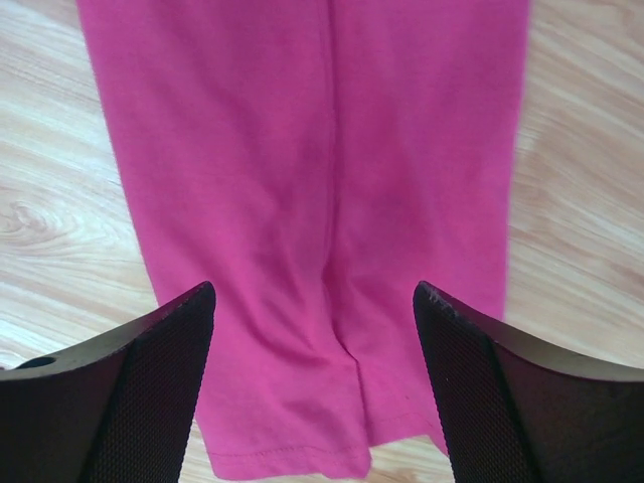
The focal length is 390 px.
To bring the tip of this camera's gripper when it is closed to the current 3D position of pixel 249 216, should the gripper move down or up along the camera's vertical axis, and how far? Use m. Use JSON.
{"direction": "up", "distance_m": 0.031}

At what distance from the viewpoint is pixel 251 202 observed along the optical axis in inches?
7.39

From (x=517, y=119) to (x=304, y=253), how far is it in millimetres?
121

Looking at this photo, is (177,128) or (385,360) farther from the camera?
(385,360)

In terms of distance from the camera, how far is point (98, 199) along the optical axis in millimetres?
190

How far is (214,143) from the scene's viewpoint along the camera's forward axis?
0.584 feet

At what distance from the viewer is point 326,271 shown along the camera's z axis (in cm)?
20.5

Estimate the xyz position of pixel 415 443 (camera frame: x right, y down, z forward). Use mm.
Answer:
(65, 135, 256)

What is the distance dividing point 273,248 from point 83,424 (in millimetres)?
136

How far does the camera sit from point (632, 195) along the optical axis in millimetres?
200

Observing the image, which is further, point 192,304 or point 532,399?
point 192,304

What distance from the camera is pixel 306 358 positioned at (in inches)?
8.89

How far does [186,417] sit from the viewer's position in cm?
11.7

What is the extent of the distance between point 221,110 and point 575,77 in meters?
0.162

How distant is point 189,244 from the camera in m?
0.195

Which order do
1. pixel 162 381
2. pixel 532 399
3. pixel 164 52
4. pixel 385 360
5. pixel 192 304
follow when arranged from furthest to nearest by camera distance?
1. pixel 385 360
2. pixel 164 52
3. pixel 192 304
4. pixel 162 381
5. pixel 532 399

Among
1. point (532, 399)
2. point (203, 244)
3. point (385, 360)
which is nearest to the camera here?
point (532, 399)

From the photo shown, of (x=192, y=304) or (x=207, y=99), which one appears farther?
(x=207, y=99)

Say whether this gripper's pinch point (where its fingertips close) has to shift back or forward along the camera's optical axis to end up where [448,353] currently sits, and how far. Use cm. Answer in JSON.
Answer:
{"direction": "back", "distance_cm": 3.6}

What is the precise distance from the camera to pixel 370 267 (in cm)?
20.7

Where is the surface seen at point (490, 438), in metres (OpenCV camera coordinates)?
(0.038, 0.044, 0.086)

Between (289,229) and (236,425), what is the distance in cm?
13.6

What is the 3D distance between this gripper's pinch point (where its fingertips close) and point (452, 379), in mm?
59

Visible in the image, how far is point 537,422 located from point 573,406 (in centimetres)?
1.1

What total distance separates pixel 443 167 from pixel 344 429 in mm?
170

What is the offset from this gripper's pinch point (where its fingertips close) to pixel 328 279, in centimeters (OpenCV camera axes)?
(0.7, 0.1, 5.8)

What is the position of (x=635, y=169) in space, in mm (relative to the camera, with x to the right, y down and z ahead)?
(161, -35, 195)
